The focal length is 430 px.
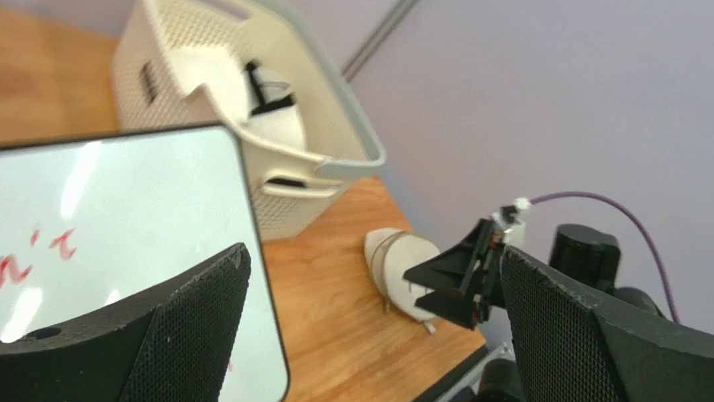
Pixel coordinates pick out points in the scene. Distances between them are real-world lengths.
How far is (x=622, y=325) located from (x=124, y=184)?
0.327 meters

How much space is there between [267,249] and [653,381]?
58.6 cm

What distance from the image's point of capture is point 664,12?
665 millimetres

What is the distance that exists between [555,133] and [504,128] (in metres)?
0.097

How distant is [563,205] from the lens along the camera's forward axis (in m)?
0.795

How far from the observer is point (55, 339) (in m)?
0.072

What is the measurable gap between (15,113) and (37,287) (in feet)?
1.144

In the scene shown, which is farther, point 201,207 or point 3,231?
point 201,207

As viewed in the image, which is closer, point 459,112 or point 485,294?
point 485,294

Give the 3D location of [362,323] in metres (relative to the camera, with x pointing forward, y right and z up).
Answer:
(0.646, 0.009, -0.183)

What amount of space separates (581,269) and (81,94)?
26.06 inches

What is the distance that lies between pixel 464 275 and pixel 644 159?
1.474 feet

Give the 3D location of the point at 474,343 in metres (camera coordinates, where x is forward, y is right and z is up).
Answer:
(0.802, 0.221, -0.268)

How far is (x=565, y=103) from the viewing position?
76.8 centimetres

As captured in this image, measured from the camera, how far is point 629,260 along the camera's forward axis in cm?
73.0

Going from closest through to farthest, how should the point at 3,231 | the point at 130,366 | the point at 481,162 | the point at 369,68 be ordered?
1. the point at 130,366
2. the point at 3,231
3. the point at 481,162
4. the point at 369,68

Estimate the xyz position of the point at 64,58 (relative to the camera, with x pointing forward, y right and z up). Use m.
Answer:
(0.611, -0.404, 0.198)

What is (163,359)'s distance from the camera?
9.1 centimetres

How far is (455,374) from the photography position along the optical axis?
2.317 feet

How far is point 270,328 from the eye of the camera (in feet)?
1.479

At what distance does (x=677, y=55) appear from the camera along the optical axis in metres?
0.660

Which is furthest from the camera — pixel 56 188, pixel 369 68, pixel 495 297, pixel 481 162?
pixel 369 68

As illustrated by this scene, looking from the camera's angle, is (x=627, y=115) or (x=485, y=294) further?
(x=627, y=115)
